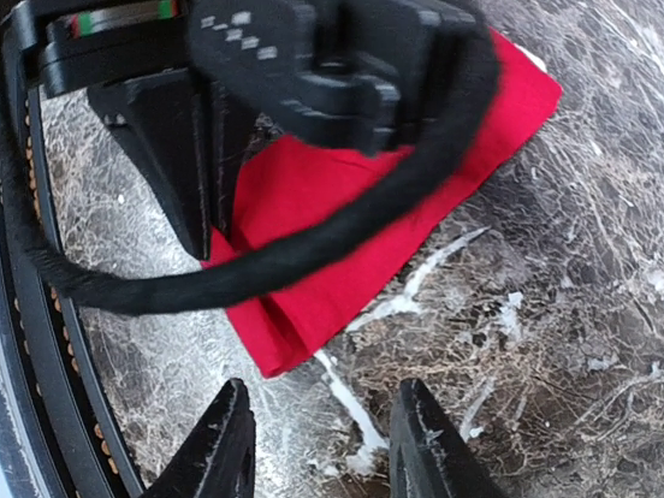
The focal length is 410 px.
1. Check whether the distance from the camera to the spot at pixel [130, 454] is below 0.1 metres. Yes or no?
no
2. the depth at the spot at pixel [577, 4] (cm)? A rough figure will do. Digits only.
19
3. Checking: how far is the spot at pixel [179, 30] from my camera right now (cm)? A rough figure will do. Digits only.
10
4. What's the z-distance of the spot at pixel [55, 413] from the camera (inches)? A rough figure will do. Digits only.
6
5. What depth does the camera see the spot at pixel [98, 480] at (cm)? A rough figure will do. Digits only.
15
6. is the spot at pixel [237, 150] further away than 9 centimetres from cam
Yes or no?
yes
